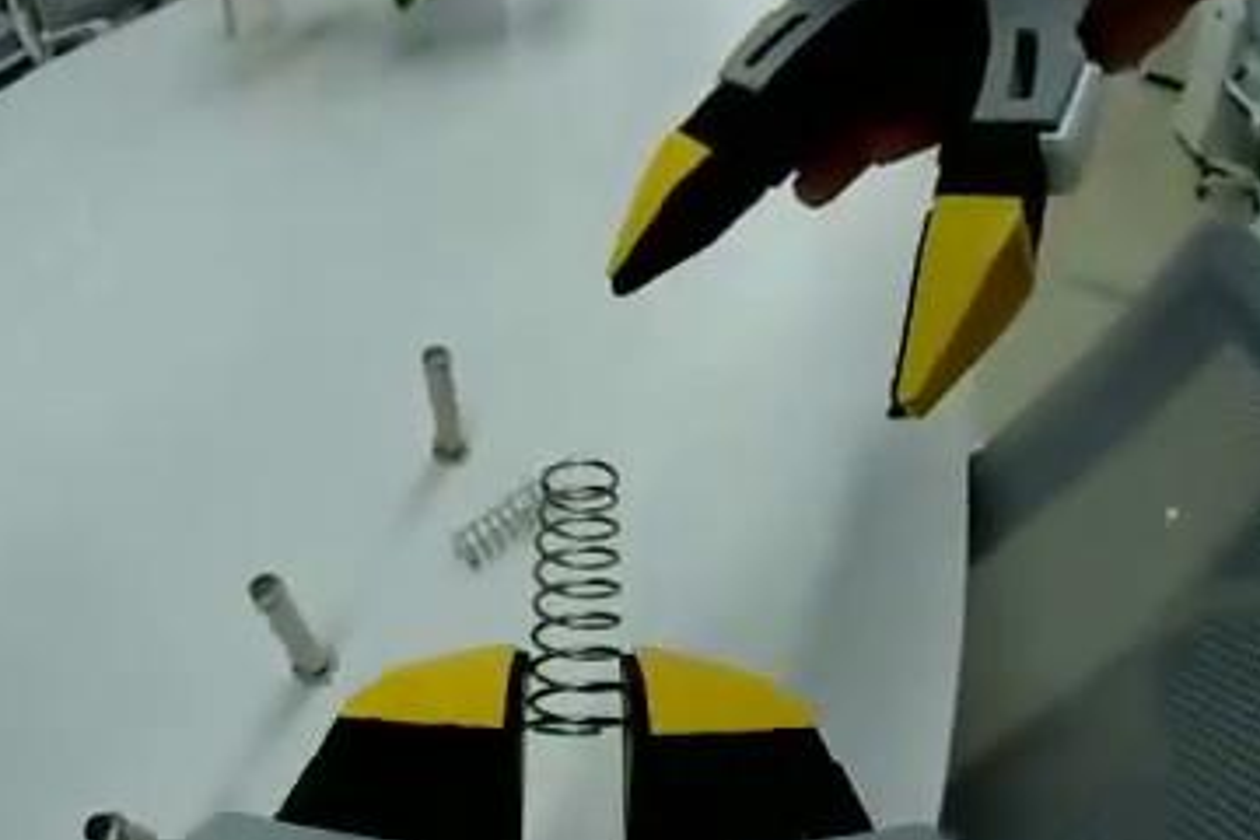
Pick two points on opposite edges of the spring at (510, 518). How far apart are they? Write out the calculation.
True span ≈ 4.1 cm
Endpoints: (458, 557), (540, 497)
Apparent span = √((540 − 458)² + (557 − 497)²) = 102 px
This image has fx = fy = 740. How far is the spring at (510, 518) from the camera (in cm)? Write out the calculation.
Depth = focal length × true span ÷ apparent span = 740 × 4.1 ÷ 102 = 29.7 cm
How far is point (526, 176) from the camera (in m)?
0.522
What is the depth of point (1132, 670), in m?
0.207
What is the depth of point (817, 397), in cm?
34.9
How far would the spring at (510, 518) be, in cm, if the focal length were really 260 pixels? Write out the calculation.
Depth = focal length × true span ÷ apparent span = 260 × 4.1 ÷ 102 = 10.5 cm
